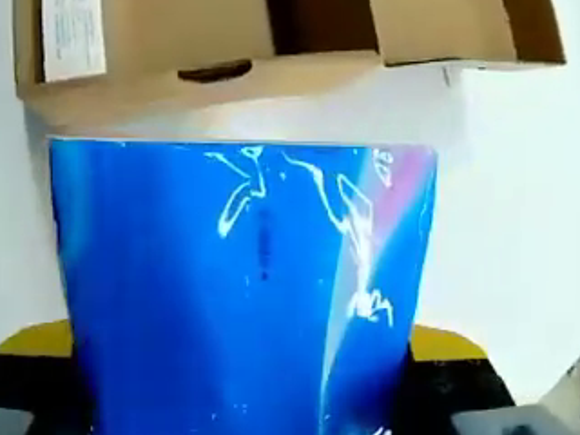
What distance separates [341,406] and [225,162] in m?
0.065

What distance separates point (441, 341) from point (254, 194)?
0.067 metres

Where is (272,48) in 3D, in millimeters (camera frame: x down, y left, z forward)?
(-110, 9, 233)

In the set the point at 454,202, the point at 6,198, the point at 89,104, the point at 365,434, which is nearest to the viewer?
the point at 365,434

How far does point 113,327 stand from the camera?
7.3 cm

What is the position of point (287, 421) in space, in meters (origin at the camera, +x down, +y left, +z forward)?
(0.049, -0.001, 0.082)

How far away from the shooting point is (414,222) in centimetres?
8.2

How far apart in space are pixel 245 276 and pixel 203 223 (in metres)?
0.013

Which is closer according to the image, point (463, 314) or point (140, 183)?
point (140, 183)

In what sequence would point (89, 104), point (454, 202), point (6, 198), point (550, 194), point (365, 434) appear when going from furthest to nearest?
point (550, 194) → point (454, 202) → point (6, 198) → point (89, 104) → point (365, 434)

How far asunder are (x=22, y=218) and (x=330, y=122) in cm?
21.1

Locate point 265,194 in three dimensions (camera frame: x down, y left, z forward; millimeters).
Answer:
(-4, 5, 73)

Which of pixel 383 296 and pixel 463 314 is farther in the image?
pixel 463 314

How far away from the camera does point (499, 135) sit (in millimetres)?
325

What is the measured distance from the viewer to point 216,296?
0.242ft

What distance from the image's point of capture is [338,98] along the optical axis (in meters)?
0.255

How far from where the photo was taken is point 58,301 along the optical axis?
206 mm

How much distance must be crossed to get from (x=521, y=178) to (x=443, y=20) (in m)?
0.235

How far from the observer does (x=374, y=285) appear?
0.268 feet

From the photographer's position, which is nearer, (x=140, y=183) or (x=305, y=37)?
(x=140, y=183)

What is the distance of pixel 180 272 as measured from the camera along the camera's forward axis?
2.84 inches

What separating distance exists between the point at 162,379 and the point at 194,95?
138mm

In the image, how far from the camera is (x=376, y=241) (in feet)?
0.263
